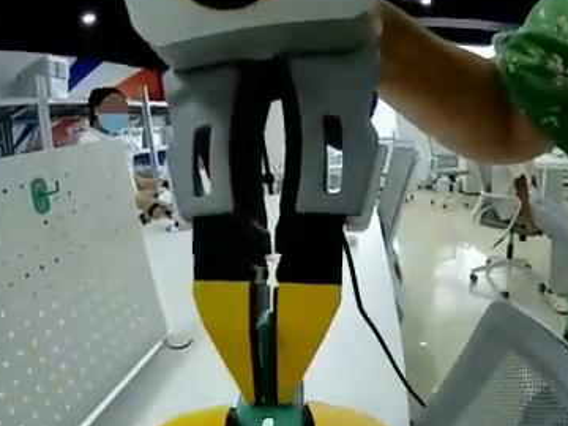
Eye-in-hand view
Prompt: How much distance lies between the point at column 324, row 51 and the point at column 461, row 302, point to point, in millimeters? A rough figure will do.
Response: The point at column 324, row 51 and the point at column 461, row 302 are 2232 millimeters apart.

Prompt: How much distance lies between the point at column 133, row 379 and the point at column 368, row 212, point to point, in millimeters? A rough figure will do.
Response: The point at column 133, row 379 and the point at column 368, row 212 are 506 millimeters apart.

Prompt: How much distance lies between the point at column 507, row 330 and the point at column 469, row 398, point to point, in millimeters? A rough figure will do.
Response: The point at column 507, row 330 and the point at column 469, row 398 are 74 millimeters apart.

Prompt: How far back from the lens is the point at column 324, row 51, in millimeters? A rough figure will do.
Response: The distance between the camera and the point at column 324, row 51 comes out to 109 millimeters.

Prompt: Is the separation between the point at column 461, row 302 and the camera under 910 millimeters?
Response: no

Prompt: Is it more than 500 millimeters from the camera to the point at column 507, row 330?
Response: no

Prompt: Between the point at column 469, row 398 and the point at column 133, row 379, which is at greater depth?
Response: Comparing how far the point at column 469, row 398 and the point at column 133, row 379 are from the camera, the farther is the point at column 133, row 379.

